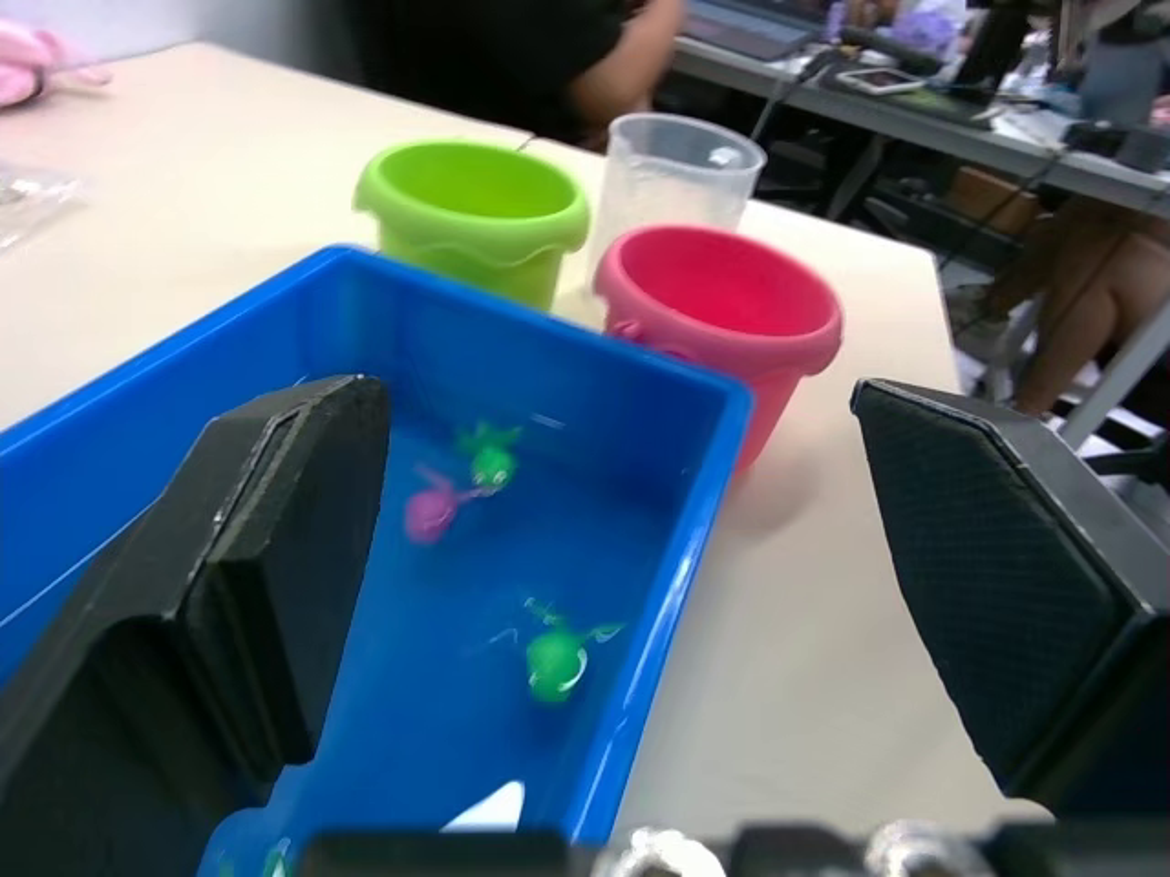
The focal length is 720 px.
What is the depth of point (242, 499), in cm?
6.2
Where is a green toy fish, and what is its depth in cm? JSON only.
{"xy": [494, 464], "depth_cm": 30.5}
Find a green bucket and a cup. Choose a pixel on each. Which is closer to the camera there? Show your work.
Green bucket: pixel (478, 236), depth ≈ 31.7 cm
Cup: pixel (708, 296), depth ≈ 38.4 cm
Compare the depths: 31.7 < 38.4
Answer: green bucket
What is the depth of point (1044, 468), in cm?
6.8
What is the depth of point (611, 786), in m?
0.160
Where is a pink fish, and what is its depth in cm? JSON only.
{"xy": [432, 507], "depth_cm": 28.6}
